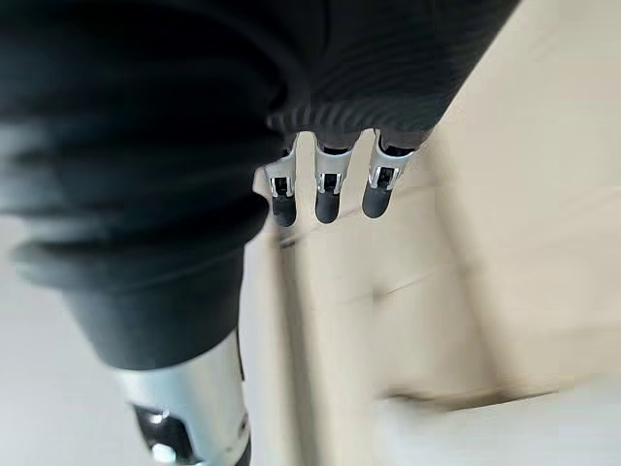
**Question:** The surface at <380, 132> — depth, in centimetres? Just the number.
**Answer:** 12.5

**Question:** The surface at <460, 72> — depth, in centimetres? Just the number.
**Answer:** 7.3

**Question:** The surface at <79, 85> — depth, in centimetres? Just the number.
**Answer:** 3.9

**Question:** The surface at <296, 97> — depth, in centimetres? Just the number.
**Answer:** 6.3

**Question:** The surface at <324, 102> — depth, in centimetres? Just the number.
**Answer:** 6.9

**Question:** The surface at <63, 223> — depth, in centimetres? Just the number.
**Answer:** 4.8

